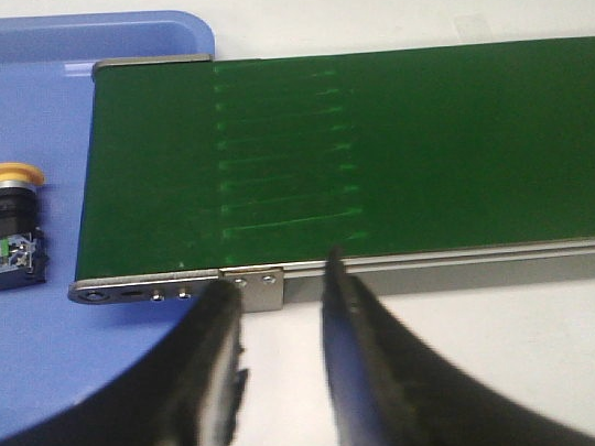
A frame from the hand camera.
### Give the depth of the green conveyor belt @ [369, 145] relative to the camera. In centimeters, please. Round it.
33 cm

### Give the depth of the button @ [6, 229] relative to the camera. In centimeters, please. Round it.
34 cm

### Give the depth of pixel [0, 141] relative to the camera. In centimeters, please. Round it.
40 cm

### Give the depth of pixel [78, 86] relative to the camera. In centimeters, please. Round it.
42 cm

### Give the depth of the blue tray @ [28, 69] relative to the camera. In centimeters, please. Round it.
43 cm

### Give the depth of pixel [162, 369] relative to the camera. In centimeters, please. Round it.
8 cm

